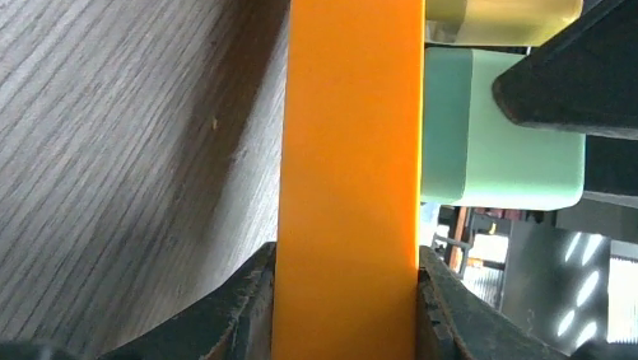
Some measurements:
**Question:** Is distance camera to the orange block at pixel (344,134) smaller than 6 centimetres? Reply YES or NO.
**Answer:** NO.

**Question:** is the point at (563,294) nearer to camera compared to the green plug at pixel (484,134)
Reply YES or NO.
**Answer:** NO.

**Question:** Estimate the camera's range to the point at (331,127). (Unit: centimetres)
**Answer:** Approximately 12.1 centimetres.

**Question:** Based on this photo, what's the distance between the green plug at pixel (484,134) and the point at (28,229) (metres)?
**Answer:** Approximately 0.105 metres.

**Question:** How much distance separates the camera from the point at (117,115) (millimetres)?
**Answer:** Approximately 104 millimetres.

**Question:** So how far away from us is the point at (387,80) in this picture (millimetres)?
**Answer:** Approximately 123 millimetres.

